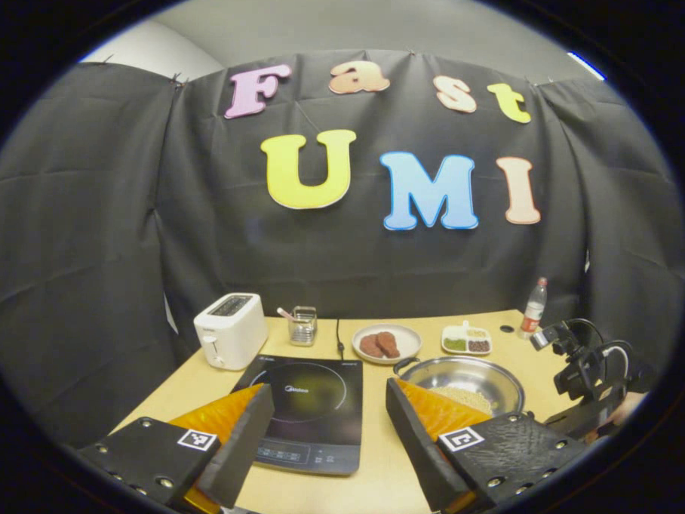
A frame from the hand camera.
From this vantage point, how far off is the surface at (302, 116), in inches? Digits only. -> 30.4
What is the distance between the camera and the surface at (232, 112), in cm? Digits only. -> 77.0
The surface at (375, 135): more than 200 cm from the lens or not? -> nope
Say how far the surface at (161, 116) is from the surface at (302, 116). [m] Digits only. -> 0.736
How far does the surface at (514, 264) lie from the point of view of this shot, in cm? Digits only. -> 84.6
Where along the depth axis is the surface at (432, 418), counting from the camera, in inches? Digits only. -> 3.5
